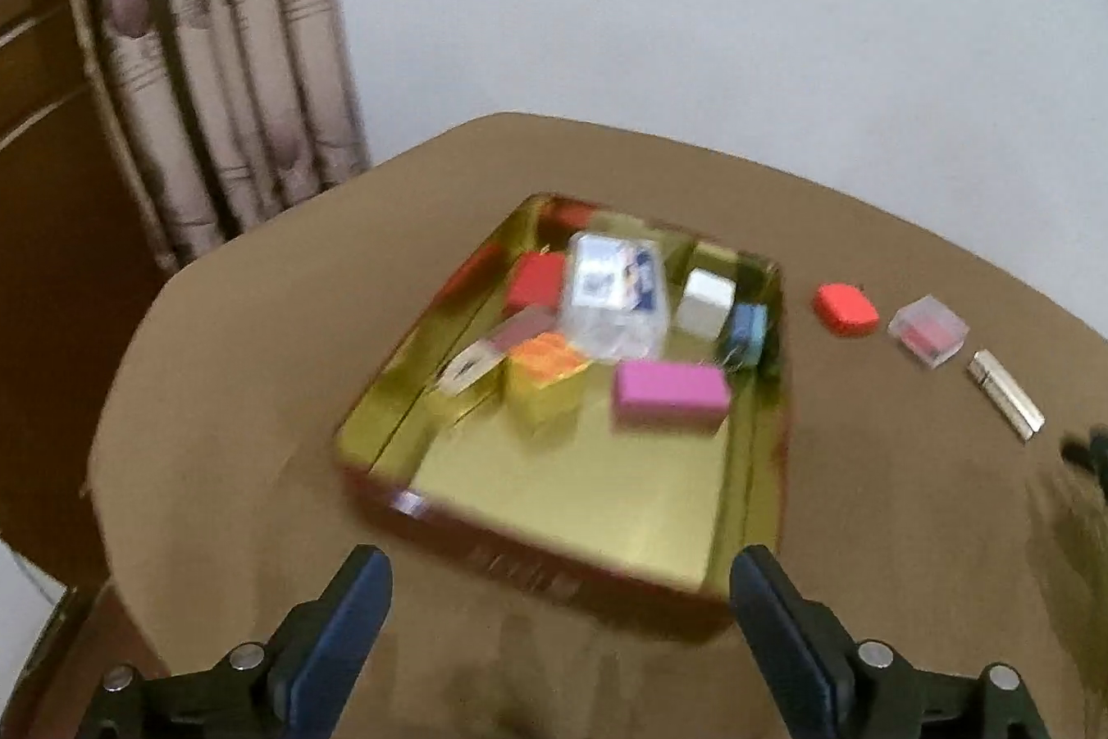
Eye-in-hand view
- the pink block at 677,394 long side: 6.7 cm
- camera range to the yellow box at 544,371: 25.6 cm
- breadth of the yellow box at 544,371: 4.7 cm
- the gold tin tray compared to the pink block at 677,394, nearer: the gold tin tray
- est. distance the pink block at 677,394 to the gold tin tray at 626,526: 8.2 cm
